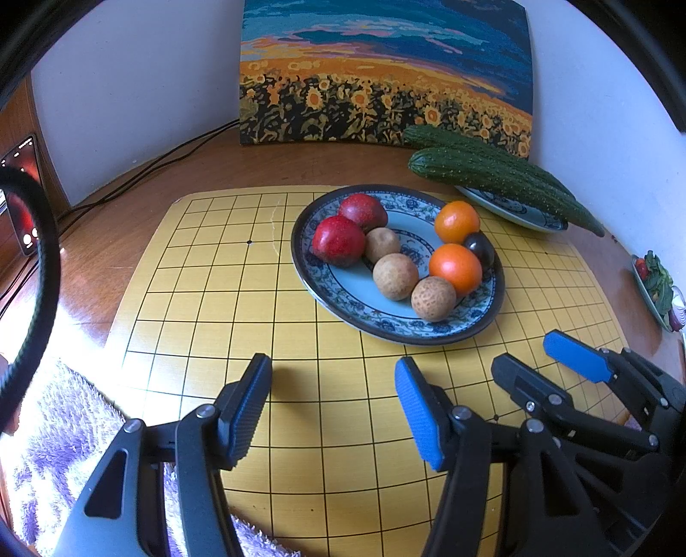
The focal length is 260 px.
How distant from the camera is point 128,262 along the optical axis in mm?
168

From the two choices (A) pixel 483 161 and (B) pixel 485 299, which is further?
(A) pixel 483 161

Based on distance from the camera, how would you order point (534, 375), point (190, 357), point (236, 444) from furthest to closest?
point (190, 357) → point (534, 375) → point (236, 444)

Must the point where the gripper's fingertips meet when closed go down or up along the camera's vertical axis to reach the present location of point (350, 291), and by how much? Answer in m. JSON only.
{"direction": "up", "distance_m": 0.035}

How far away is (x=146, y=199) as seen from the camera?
23.0 centimetres

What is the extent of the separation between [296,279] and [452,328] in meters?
0.10

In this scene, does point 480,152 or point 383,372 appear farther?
point 480,152

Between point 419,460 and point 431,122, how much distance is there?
15.81 inches

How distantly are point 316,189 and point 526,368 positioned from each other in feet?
0.71

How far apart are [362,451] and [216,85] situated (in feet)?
1.57

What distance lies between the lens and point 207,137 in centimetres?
33.1

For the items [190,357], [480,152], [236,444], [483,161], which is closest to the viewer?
[236,444]

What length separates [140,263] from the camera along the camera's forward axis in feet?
0.54

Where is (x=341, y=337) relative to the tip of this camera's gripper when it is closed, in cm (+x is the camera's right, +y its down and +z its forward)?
(0.6, -1.1, 0.8)

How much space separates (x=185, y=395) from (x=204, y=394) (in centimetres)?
1.1

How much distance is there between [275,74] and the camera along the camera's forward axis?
253 millimetres

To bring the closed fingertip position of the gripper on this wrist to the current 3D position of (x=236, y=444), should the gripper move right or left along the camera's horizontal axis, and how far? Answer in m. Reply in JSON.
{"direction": "left", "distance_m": 0.028}

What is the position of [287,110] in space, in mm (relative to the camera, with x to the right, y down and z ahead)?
(-58, -243, 287)

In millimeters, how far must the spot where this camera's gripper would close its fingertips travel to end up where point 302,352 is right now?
15

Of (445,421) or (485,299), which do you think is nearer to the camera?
(445,421)

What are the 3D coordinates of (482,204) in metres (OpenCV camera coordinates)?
(0.142, -0.083, 0.207)

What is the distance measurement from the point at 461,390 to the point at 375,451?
5.7 cm

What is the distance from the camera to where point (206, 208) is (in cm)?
20.7

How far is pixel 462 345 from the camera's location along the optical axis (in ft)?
0.45

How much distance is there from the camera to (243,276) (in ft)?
0.53

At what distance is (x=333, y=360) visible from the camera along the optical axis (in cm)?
13.0

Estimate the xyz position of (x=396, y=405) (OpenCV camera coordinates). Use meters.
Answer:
(0.031, 0.055, 0.116)
